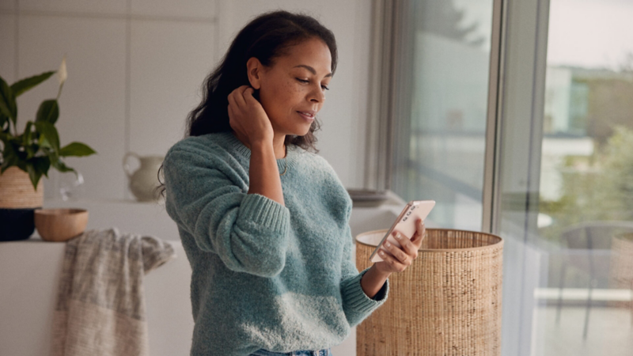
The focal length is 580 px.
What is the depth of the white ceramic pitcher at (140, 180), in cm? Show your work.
Edges: (142, 155), (142, 201)
Actual size ≈ 24.7 cm
Size in the image = 201 − 155 = 46 px
Distance from the camera = focal length × actual size / size in the image = 580 × 24.7 / 46 = 311.4 cm
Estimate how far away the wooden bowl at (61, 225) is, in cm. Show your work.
Edges: (34, 223), (87, 223)
Actual size ≈ 18.4 cm
Size in the image = 87 − 34 = 53 px
Distance from the camera = focal length × actual size / size in the image = 580 × 18.4 / 53 = 201.4 cm
